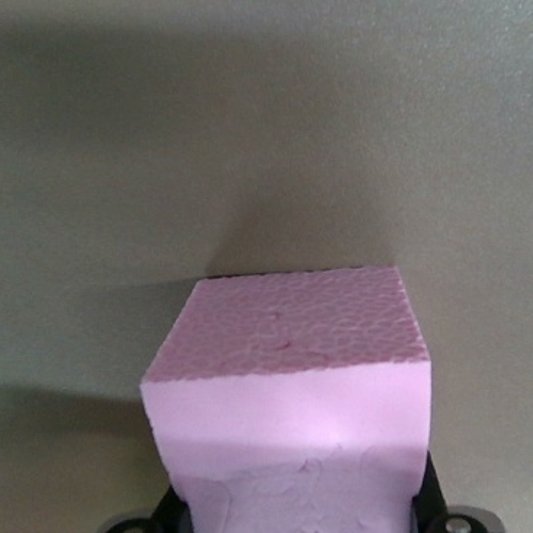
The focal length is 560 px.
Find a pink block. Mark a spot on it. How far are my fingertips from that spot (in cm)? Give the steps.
Where the fingertips would meet: pixel (309, 475), depth ≈ 16.4 cm
Pink block: pixel (286, 384), depth ≈ 11.6 cm
Ahead = object depth - fingertip depth = 11.6 - 16.4 = -4.8 cm
Right of the fingertips ≈ -0.1 cm
Down from the fingertips ≈ -3.6 cm
Total distance = √(ahead² + right² + down²) = √((-4.8)² + (-0.1)² + (-3.6)²) = 6.0 cm
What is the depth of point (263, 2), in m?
0.140
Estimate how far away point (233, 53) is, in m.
0.144
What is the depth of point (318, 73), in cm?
14.6
